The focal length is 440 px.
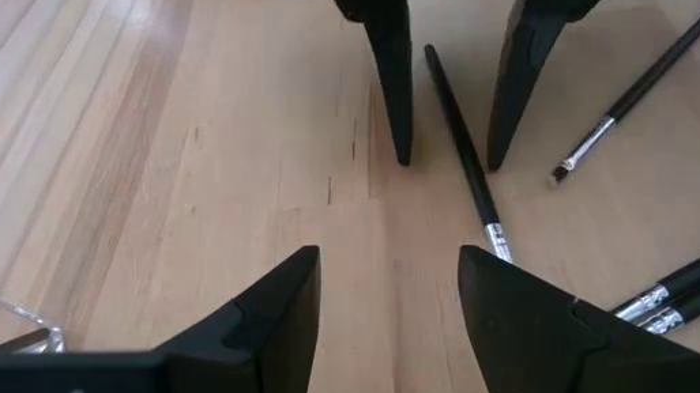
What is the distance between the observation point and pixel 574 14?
0.154 metres

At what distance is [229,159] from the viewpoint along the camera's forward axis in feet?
0.665

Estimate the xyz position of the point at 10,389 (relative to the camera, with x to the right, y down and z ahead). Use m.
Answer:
(-0.028, 0.016, 0.036)

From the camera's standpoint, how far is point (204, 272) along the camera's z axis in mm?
171

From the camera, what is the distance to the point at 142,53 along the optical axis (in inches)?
10.57

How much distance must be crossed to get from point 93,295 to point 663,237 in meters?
0.210

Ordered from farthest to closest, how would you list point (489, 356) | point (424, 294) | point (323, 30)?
point (323, 30) → point (424, 294) → point (489, 356)

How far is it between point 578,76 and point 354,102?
0.327 feet

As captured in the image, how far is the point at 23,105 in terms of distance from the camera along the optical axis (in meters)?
0.260

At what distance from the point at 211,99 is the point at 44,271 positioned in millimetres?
109

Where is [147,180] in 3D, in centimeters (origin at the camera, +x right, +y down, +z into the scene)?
(-9.4, -0.8, 20.5)

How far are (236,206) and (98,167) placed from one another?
84 mm

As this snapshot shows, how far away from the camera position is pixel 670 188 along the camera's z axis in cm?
15.4

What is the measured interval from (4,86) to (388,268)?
278 mm

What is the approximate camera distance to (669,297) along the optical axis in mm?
130

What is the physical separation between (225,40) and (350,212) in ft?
0.493

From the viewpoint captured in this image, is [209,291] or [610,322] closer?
[610,322]

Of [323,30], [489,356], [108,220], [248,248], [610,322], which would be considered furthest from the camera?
[323,30]

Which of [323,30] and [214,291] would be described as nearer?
[214,291]

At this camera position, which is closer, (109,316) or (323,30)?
(109,316)

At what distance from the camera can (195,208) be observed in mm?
190

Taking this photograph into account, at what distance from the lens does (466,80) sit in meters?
0.203

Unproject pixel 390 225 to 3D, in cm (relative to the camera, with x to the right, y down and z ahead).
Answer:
(1.5, 1.1, 16.7)
